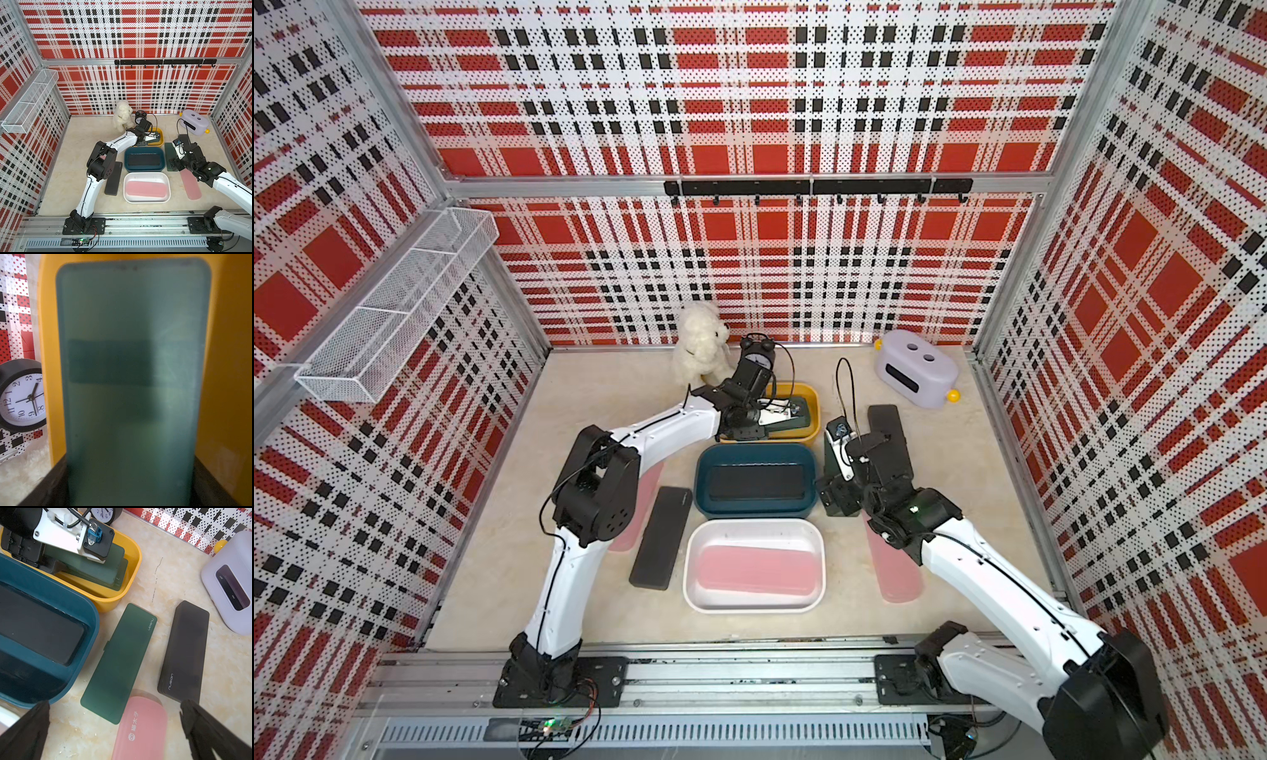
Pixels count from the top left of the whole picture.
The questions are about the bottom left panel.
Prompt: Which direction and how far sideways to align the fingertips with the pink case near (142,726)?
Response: For the fingers to line up with the pink case near (142,726), the hand should shift 2 inches to the right.

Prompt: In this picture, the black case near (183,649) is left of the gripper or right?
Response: In the photo, the black case near (183,649) is found to the right of the gripper.

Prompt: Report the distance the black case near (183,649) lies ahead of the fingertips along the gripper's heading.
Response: The gripper's remaining advance to be level with the black case near (183,649) is 7 inches.

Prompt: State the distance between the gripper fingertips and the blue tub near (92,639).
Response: The gap between the jaw tips and the blue tub near (92,639) is about 5 inches.

